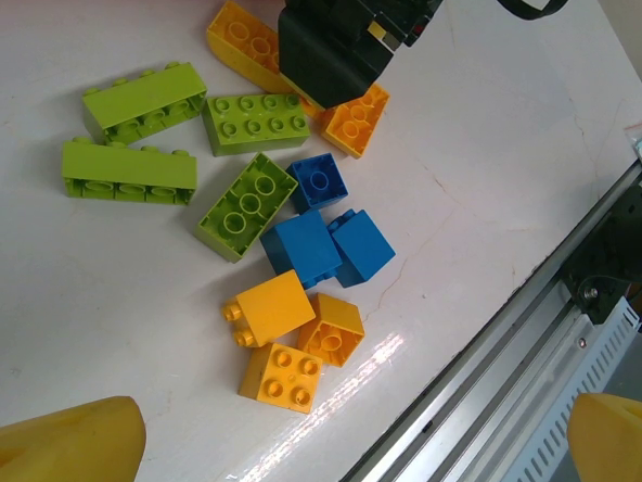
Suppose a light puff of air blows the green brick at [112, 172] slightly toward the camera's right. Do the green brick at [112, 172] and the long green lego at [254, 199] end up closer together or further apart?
Closer together
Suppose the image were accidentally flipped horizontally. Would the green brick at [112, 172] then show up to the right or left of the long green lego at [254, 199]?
Right
